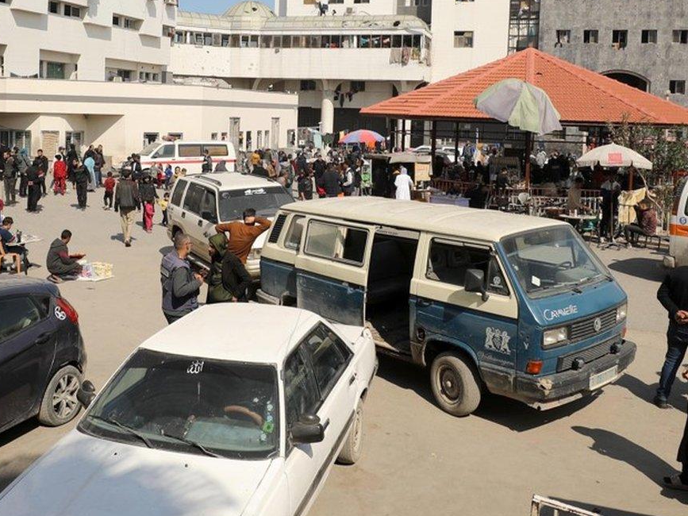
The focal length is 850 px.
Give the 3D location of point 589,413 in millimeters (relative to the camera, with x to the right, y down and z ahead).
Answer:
(2495, 1585, 8916)

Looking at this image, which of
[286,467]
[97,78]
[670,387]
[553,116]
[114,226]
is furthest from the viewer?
[97,78]

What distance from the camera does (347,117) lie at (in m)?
64.1

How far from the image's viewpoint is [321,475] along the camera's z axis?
19.4 ft

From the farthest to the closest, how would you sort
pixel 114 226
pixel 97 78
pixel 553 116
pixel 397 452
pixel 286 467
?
pixel 97 78
pixel 114 226
pixel 553 116
pixel 397 452
pixel 286 467

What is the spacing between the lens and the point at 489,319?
8124mm

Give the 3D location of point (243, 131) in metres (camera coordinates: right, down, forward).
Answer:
(-6.18, -7.71, 51.33)

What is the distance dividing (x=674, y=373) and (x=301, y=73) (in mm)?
54237

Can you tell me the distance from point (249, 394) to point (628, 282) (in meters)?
12.0

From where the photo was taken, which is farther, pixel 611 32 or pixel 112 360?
pixel 611 32

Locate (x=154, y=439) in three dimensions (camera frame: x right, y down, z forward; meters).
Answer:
(-1.18, 1.12, 5.24)

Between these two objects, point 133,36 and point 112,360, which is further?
point 133,36

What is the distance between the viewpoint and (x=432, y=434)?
26.6 ft

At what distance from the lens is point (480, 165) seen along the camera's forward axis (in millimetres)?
25389

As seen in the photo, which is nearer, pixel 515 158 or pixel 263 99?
pixel 515 158

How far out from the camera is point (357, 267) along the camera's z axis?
9.47 metres

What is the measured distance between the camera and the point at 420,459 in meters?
7.48

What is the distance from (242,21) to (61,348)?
187 ft

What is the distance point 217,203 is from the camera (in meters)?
15.9

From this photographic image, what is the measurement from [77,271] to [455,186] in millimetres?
11373

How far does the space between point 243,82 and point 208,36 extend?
14.9 feet

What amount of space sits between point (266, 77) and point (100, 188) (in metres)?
29.8

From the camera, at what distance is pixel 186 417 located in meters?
5.38
